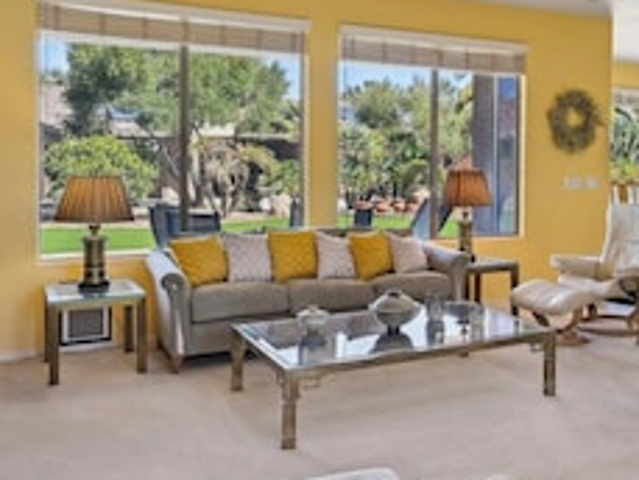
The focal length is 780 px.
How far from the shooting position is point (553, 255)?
6462 millimetres

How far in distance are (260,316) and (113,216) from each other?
1.05m

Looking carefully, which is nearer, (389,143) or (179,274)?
(179,274)

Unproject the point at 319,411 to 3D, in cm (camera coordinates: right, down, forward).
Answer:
(5, 86, 422)

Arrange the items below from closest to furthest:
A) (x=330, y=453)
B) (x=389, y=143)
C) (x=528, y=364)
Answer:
(x=330, y=453) < (x=528, y=364) < (x=389, y=143)

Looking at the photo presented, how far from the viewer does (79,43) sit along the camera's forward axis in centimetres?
568

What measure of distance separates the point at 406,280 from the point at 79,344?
2.16m

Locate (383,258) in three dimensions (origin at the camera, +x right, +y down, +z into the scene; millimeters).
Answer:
(491, 118, 5631)

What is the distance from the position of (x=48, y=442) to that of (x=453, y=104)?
4098mm

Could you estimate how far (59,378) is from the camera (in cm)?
509

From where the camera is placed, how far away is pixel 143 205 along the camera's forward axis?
5.98 m

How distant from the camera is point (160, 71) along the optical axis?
5.89 meters

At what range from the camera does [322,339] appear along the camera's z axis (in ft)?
13.9

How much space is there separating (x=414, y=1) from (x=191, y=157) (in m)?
2.15

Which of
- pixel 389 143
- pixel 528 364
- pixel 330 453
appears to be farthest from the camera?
pixel 389 143

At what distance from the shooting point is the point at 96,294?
204 inches

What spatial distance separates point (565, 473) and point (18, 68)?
13.8ft

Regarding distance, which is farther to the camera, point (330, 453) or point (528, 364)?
point (528, 364)

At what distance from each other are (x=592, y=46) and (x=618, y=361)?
11.2ft

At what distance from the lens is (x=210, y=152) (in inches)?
239

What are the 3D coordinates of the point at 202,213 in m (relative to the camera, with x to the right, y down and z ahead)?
(-0.79, -0.22, 6.14)

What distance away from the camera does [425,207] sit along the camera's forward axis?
6.80 m
